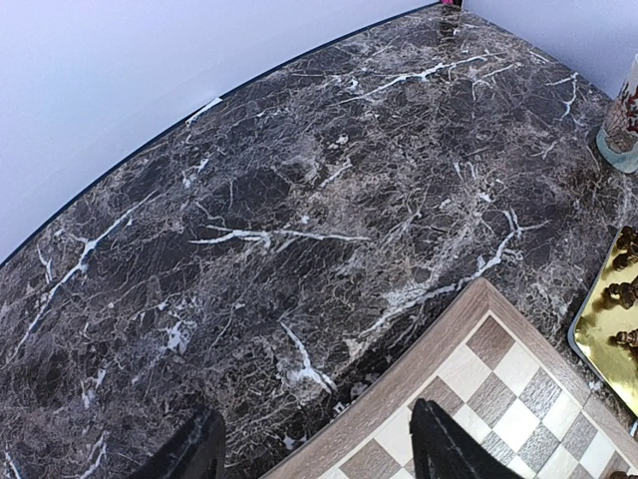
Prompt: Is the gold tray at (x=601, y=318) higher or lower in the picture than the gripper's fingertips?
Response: Higher

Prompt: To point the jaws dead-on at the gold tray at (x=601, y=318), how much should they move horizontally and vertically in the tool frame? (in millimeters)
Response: Right: 274 mm, down: 78 mm

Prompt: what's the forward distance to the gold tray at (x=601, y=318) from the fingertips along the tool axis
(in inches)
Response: 5.0 in

